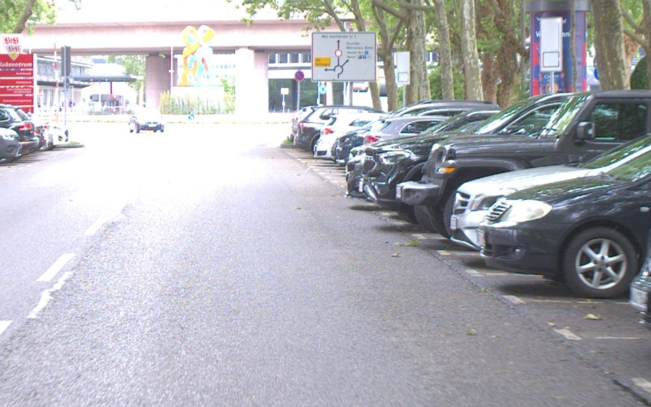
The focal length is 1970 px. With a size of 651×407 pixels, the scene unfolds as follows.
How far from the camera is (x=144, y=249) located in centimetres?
2137

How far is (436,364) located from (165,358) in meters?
1.68

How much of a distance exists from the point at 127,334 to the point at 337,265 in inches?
245

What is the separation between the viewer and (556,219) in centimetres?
1643

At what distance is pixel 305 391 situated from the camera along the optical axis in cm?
1105

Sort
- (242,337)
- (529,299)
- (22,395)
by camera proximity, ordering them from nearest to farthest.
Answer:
(22,395), (242,337), (529,299)

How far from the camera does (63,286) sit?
16922 mm

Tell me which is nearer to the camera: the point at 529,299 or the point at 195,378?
the point at 195,378

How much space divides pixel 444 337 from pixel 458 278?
4.59 metres

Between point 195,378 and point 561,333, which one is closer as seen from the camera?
point 195,378

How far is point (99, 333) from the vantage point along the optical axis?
13.5 metres

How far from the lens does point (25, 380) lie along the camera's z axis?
11229 millimetres

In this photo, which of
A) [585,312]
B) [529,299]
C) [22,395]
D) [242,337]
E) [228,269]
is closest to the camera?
[22,395]

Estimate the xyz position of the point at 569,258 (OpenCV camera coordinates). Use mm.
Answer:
(2001, 444, 16300)

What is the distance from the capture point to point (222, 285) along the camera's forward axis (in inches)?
681

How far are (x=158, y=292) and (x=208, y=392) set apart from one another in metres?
5.72

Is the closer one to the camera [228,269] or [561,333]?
[561,333]

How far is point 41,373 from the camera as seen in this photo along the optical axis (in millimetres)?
11529

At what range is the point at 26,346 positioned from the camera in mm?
12935

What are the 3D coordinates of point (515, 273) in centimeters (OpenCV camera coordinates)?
(162, 59, 1685)

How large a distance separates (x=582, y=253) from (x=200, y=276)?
3.78 m

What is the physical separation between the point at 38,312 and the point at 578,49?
106 feet

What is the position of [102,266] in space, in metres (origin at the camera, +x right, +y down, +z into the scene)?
(-2.15, 0.60, 19.06)
